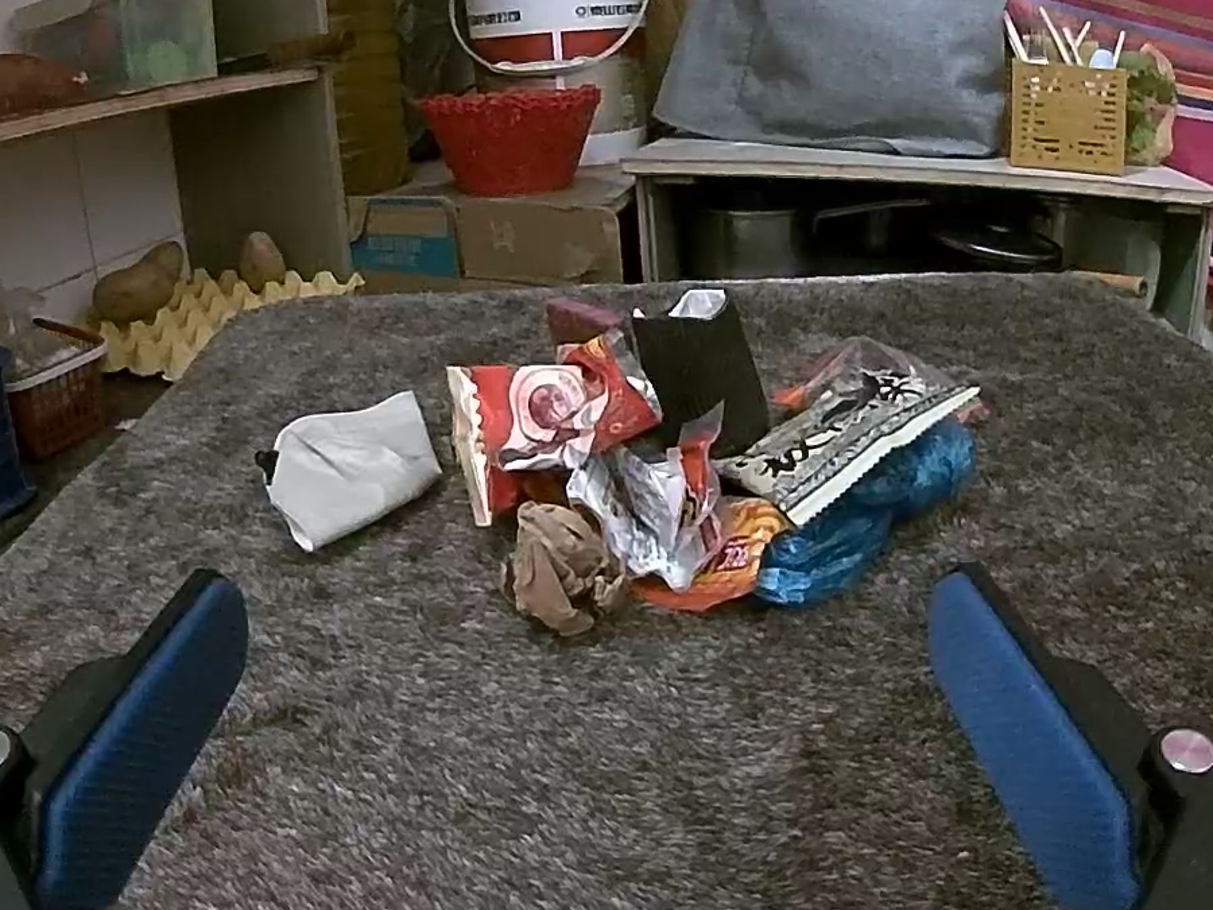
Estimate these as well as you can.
Operator: If a card slides sideways across the lens and the crumpled brown paper ball located at <564, 565> is still visible after the black-and-white printed packet located at <853, 423> is hidden, which side did the card come from, left or right? Return JSON.
Robot: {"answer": "right"}
Operator: If the crumpled white paper wad located at <355, 467> and the red-and-white snack wrapper located at <543, 417> exchange spots in this image, where does the red-and-white snack wrapper located at <543, 417> sit relative to the crumpled white paper wad located at <355, 467>, right or left? Return JSON.
Robot: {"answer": "left"}
Operator: Compared with the left side of the image, does the right side show less or more of the black-and-white printed packet located at <853, 423>? Return JSON.
Robot: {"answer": "more"}
